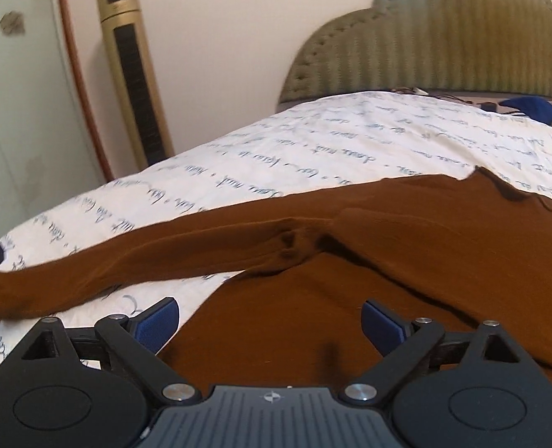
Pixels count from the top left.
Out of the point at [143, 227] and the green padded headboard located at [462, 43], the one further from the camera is the green padded headboard located at [462, 43].
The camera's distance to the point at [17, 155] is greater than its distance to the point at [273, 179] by 0.217 m.
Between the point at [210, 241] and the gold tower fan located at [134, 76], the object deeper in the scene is the gold tower fan located at [134, 76].
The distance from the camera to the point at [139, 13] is 0.714 m.
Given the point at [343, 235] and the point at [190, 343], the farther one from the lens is the point at [343, 235].
